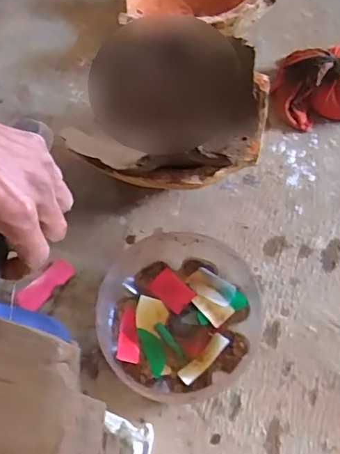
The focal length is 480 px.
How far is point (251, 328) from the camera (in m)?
0.710
